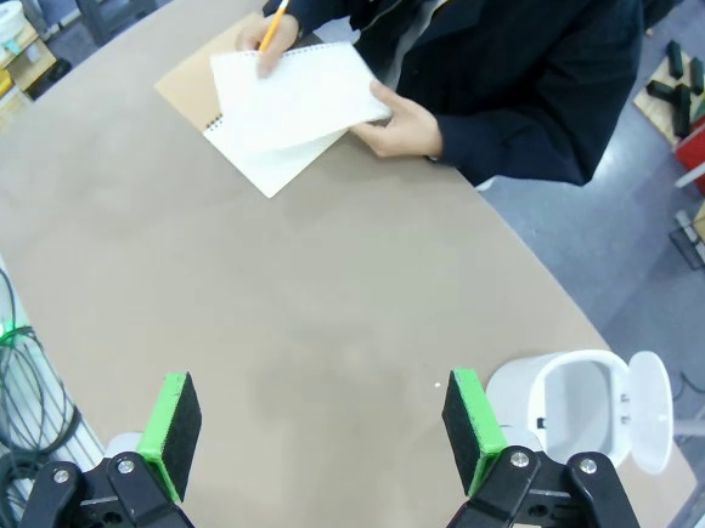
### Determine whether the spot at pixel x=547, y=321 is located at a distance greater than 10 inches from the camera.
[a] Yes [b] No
[a]

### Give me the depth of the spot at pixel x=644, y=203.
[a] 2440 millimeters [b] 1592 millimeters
[b]

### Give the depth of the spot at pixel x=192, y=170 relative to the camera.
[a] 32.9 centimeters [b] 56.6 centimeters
[b]

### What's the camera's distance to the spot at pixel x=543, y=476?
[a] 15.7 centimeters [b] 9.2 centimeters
[b]

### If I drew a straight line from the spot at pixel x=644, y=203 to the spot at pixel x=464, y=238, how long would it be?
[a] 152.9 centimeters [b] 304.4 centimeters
[a]

